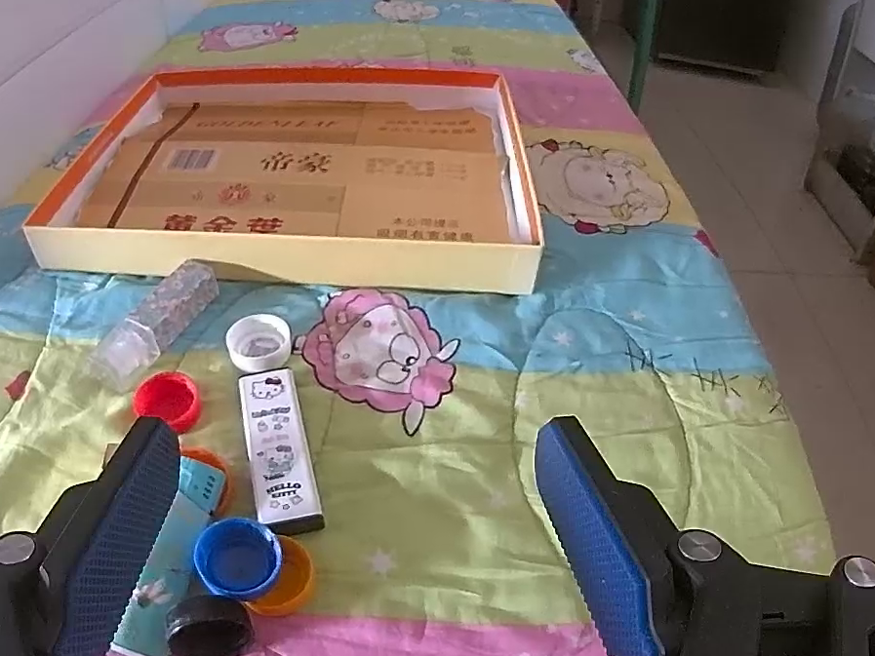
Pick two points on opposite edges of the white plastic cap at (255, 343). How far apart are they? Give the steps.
Real size ≈ 3.2 cm
Endpoints: (227, 349), (291, 337)
Size in pixels = √((291 − 227)² + (349 − 337)²) = 65 px
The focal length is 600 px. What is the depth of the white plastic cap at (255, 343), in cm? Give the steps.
Distance = focal length × real size ÷ size in pixels = 600 × 3.2 ÷ 65 = 29.5 cm
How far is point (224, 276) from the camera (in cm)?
33.0
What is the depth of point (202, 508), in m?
0.21
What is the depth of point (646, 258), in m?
0.34
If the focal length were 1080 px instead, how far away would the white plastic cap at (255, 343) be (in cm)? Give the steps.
Distance = focal length × real size ÷ size in pixels = 1080 × 3.2 ÷ 65 = 53.2 cm
